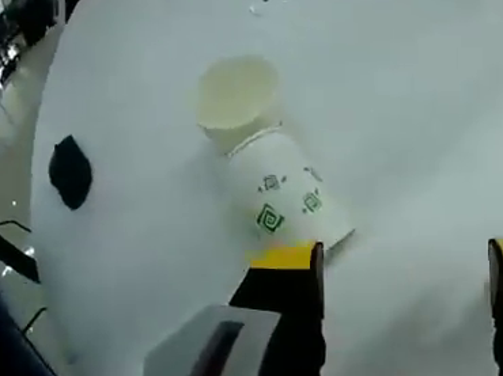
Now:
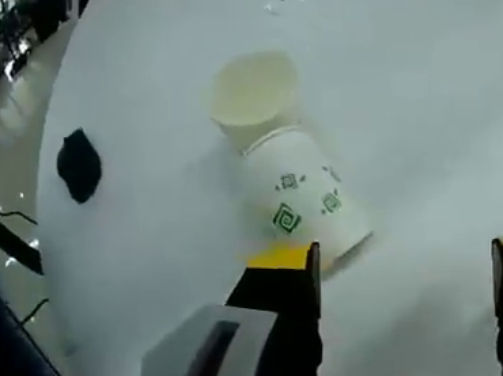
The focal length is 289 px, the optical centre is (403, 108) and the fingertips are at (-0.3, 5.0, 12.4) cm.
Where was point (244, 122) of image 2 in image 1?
[225, 126]
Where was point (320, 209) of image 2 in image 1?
[301, 209]
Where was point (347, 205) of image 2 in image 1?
[328, 204]
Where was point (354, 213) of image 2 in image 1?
[335, 212]
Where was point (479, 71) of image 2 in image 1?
[461, 68]
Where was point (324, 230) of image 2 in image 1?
[306, 228]
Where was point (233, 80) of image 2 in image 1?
[216, 85]
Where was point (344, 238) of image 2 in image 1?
[326, 235]
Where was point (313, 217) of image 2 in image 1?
[295, 217]
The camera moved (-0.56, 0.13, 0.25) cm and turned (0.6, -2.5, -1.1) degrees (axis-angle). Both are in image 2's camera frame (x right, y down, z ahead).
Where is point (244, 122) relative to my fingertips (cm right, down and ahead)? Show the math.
Match in image 1: (225, 126)
Lens distortion: too large to triangulate
Depth ≈ 15.3 cm
Right of the camera ≈ -9.5 cm
Down from the camera ≈ 0.8 cm
From the fingertips = (right, down, depth) - fingertips = (-9.5, 0.8, 15.3) - (-0.3, 5.0, 12.4) = (-9.2, -4.2, 2.9) cm
Between the fingers? no
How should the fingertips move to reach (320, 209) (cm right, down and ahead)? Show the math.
Match in image 1: (301, 209)
Lens distortion: too large to triangulate
Depth ≈ 15.3 cm
Right of the camera ≈ -4.8 cm
Down from the camera ≈ 5.8 cm
From the fingertips = (right, down, depth) - fingertips = (-4.8, 5.8, 15.3) - (-0.3, 5.0, 12.4) = (-4.5, 0.8, 2.9) cm
Between the fingers? no
